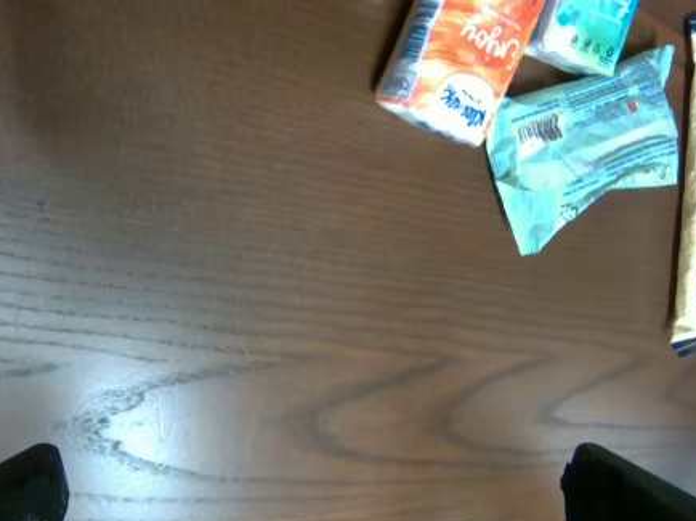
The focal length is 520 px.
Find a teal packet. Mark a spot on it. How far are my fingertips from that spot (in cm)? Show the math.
Where the fingertips would meet: at (305, 474), depth ~ 9.5 cm
Teal packet: at (582, 141), depth ~ 26.4 cm
Forward = object depth - fingertip depth = 26.4 - 9.5 = 16.9 cm
Right of the fingertips ~ 14.0 cm
Down from the fingertips ~ -10.9 cm
Distance = sqrt(forward**2 + right**2 + down**2) = sqrt(16.9**2 + 14.0**2 + (-10.9)**2) = 24.5 cm
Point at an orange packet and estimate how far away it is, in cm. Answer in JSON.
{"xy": [451, 69], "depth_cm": 22.0}
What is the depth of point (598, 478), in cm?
8.4
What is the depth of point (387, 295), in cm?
28.6
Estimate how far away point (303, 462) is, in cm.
30.1
